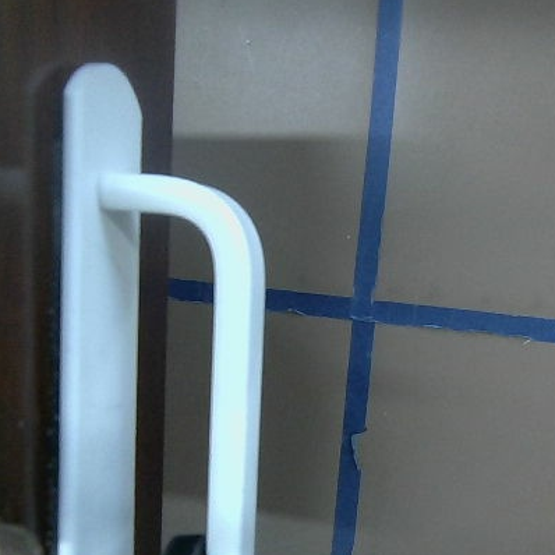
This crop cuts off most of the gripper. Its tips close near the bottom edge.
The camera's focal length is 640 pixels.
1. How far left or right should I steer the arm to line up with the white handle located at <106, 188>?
6.3 centimetres to the left, more or less.
